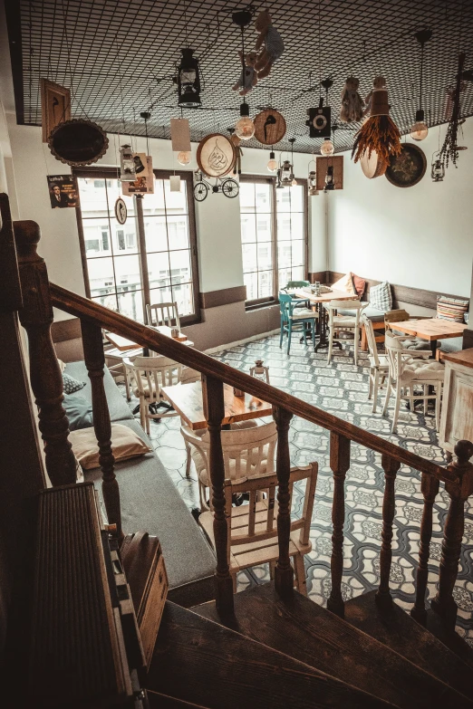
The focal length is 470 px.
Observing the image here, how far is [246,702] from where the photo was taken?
3.26 ft

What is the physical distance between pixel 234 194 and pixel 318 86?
3.20 metres

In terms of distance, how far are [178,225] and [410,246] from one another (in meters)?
3.82

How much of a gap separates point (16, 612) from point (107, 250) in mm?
6606

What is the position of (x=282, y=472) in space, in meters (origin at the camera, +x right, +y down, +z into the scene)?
(0.14, 0.36, 1.44)

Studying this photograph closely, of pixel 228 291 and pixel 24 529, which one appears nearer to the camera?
pixel 24 529

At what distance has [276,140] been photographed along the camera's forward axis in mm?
3248

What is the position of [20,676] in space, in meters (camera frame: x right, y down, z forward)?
(-0.23, 0.35, 0.51)

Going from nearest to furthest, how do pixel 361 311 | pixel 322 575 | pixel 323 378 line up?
pixel 322 575 → pixel 323 378 → pixel 361 311

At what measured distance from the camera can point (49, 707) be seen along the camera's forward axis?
46cm

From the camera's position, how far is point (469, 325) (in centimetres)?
457

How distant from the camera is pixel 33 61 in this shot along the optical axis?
11.8ft

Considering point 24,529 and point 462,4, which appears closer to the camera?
point 24,529

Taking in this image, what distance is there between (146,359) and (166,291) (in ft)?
10.4

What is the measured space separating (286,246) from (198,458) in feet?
22.2

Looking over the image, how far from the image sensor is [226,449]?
8.87ft

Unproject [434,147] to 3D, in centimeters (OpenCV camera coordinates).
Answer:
(300, -315, 717)

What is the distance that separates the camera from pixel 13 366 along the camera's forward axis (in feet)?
3.07

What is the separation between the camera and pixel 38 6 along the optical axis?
107 inches

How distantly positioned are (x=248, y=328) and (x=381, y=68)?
5.00 meters

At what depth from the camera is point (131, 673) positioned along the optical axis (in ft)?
2.00

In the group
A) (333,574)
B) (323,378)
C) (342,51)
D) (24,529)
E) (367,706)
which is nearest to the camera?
(24,529)

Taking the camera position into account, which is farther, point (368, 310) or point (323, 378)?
point (368, 310)
